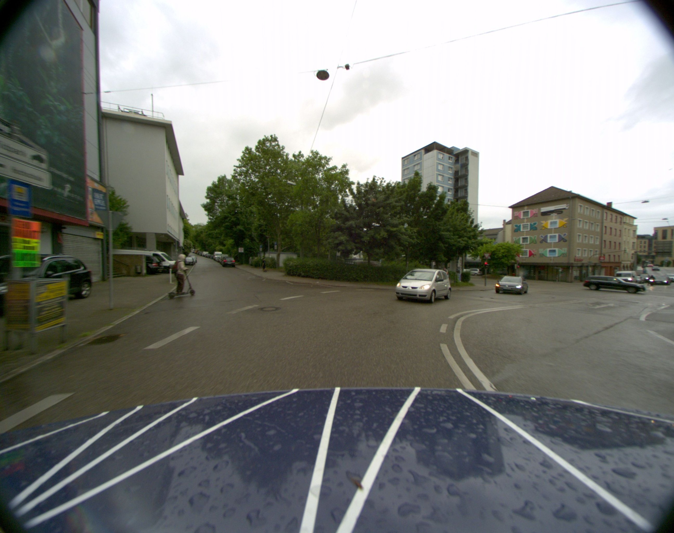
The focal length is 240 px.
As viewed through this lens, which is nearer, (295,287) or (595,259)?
(295,287)

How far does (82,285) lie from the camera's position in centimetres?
957

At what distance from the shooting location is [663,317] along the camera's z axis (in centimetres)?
1070

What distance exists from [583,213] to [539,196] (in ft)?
25.9

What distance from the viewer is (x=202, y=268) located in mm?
33959

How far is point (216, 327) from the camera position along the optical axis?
6.25 m

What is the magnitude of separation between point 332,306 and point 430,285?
15.6 feet

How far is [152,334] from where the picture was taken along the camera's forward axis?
5819 mm

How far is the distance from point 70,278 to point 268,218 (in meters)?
25.7

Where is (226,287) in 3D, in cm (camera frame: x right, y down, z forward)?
(-678, 113, 1433)

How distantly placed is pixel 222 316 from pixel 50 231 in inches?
440

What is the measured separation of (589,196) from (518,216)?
35.8 feet

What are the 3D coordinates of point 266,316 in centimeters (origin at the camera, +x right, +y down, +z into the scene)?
(-229, 150, 755)

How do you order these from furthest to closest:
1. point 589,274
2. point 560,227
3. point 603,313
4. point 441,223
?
point 560,227, point 589,274, point 441,223, point 603,313

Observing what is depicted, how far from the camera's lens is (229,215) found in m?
42.6

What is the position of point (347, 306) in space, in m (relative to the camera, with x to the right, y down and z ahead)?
(0.38, 1.51, 9.68)

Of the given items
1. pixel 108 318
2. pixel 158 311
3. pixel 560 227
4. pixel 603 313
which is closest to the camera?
pixel 108 318

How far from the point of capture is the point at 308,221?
19.4 metres

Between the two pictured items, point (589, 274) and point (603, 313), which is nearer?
point (603, 313)

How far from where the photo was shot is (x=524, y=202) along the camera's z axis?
5004 cm

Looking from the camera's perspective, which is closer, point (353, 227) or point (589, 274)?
point (353, 227)

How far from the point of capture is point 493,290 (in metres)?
23.3

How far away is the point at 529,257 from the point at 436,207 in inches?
1610
